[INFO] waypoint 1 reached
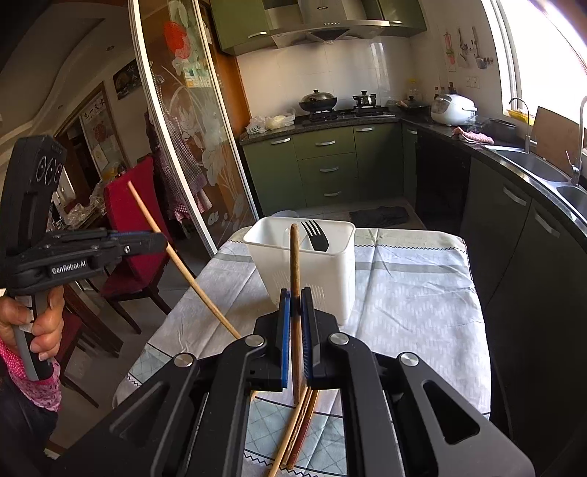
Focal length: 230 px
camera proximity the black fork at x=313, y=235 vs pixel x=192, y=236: The black fork at x=313, y=235
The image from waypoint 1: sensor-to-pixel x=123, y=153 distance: 2.2 m
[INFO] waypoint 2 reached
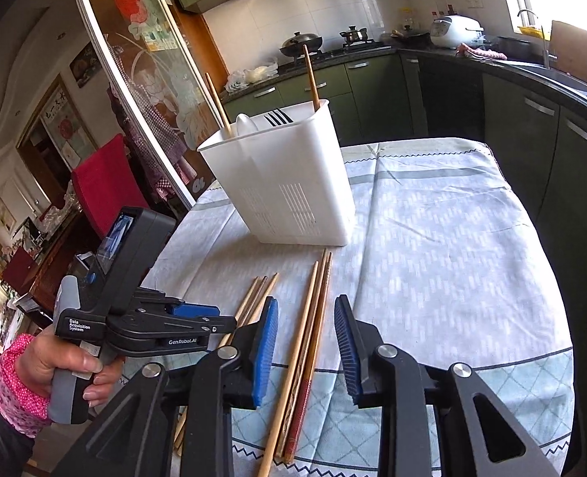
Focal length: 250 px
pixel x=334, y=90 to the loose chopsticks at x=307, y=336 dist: 1.7 m
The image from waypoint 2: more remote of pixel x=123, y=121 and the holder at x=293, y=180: Pixel x=123, y=121
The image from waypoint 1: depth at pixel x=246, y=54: 1.6 m
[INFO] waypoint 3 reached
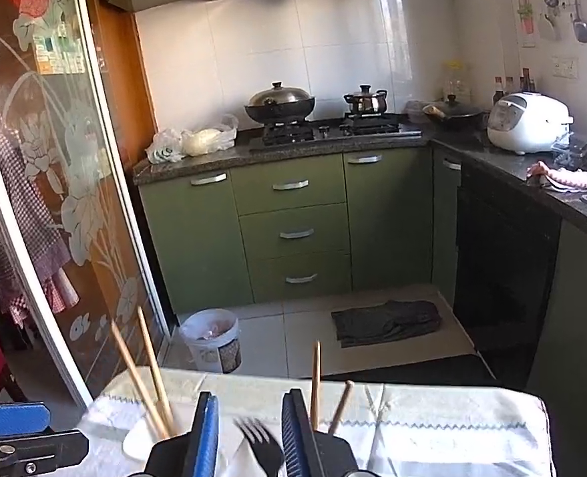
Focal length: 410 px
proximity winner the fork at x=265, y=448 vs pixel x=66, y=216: The fork at x=265, y=448
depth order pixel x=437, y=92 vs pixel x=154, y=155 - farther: Pixel x=437, y=92
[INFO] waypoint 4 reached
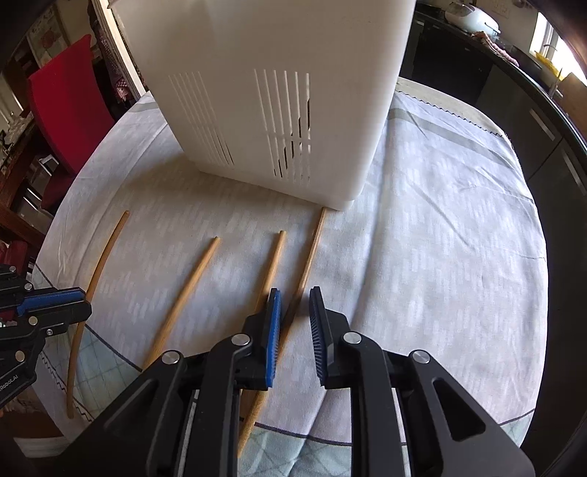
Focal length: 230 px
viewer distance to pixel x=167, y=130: 0.2 m
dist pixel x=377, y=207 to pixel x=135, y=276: 0.2 m
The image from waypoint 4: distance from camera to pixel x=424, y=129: 0.2 m
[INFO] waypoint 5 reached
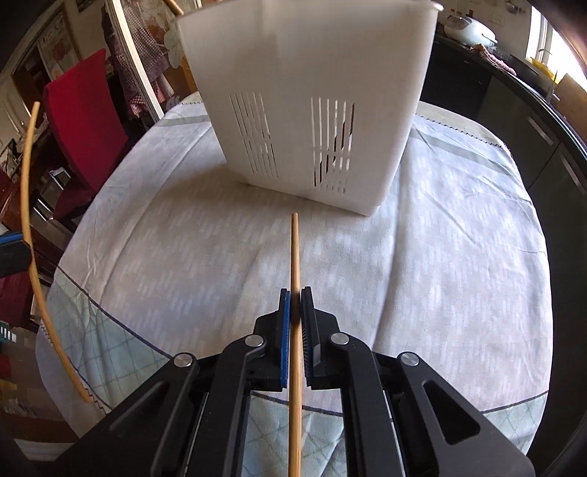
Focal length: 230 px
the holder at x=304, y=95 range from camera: 0.1 m
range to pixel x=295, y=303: 0.1 m
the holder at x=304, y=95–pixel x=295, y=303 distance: 0.1 m
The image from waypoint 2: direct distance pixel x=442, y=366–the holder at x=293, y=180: 0.2 m
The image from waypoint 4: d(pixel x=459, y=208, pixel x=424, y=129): 0.1 m
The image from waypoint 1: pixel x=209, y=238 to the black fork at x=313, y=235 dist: 0.9 m
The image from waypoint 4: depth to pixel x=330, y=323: 0.1 m
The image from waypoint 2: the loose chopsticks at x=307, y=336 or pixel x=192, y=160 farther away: Pixel x=192, y=160
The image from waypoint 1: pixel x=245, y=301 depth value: 0.4 m
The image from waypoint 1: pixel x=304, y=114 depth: 1.9 m
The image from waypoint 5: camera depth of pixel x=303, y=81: 0.1 m
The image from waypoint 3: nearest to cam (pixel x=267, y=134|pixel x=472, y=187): Pixel x=472, y=187
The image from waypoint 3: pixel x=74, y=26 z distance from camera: 1.3 m
